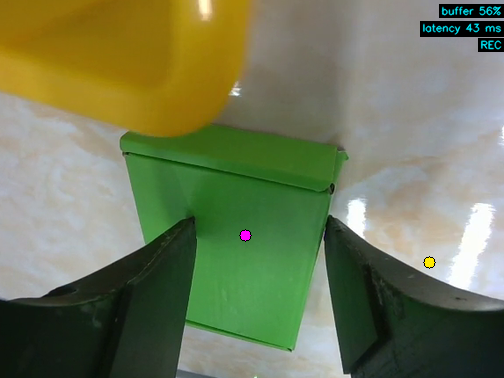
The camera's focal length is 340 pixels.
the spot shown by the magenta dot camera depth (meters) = 0.147
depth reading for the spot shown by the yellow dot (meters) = 0.163
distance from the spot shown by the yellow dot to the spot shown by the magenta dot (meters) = 0.091
